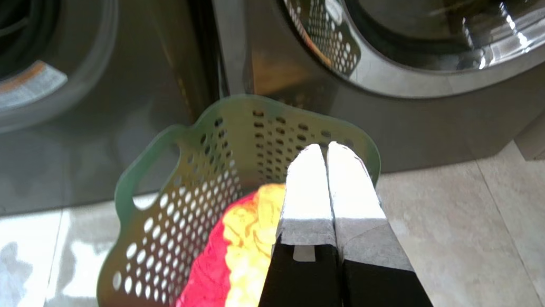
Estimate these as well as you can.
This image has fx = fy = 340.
the surface at (147, 243) camera range: 0.503 metres
depth to the surface at (222, 130): 0.606 metres
the surface at (458, 9) camera distance: 0.477 metres
viewer distance to the surface at (249, 188): 0.760 metres
